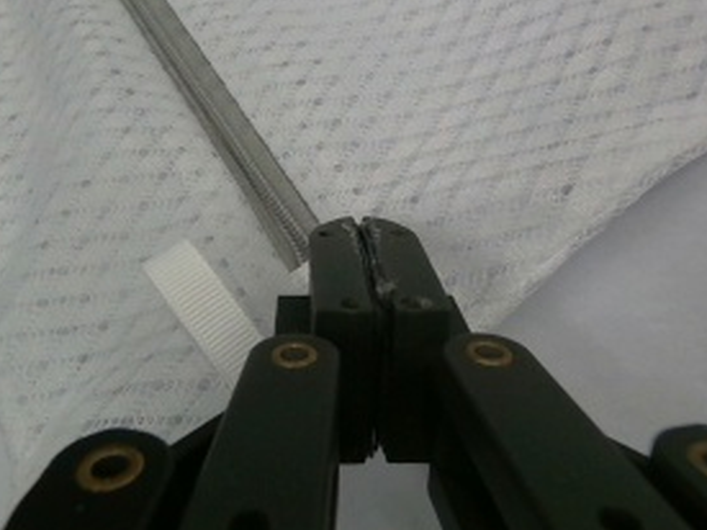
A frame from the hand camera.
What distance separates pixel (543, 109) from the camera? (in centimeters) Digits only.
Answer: 12.3
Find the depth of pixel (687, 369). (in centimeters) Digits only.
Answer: 10.1
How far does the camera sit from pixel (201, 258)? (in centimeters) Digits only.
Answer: 9.8
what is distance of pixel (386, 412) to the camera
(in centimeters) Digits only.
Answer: 7.5
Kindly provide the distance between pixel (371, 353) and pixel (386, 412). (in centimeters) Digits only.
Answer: 0.8
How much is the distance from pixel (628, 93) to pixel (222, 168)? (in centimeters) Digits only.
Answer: 8.8
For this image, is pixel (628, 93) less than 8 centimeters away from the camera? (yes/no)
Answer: no
